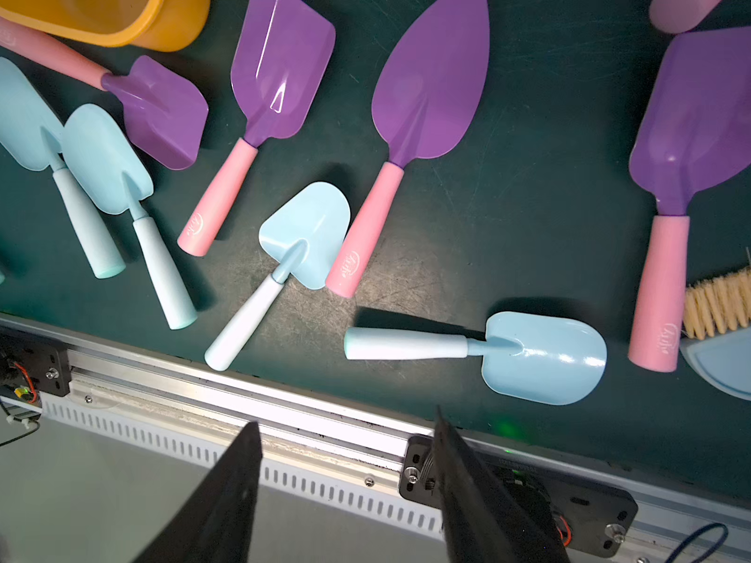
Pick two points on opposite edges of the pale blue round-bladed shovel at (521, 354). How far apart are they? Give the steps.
Physical size ≈ 17.5 cm
Endpoints: (381, 328), (604, 370)
Size in pixels = √((604 − 381)² + (370 − 328)²) = 227 px
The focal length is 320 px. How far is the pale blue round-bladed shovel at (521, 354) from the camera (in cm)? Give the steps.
Distance = focal length × physical size ÷ size in pixels = 320 × 17.5 ÷ 227 = 24.7 cm
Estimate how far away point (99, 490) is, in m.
0.446
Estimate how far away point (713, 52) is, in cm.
18.2
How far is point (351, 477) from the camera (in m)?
0.340
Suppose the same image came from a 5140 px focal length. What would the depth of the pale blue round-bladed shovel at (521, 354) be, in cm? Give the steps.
Distance = focal length × physical size ÷ size in pixels = 5140 × 17.5 ÷ 227 = 396.3 cm
